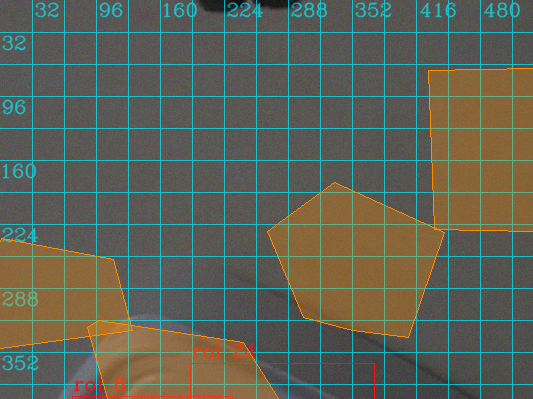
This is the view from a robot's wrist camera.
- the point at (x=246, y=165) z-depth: 31.6 centimetres
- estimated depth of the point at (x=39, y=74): 30.5 centimetres
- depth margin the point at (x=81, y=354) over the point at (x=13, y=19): 5.7 centimetres
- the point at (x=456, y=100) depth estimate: 30.2 centimetres
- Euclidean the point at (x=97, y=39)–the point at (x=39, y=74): 2.5 centimetres
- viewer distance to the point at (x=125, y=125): 31.2 centimetres
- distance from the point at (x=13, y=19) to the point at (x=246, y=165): 9.6 centimetres
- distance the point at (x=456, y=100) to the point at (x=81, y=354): 18.1 centimetres
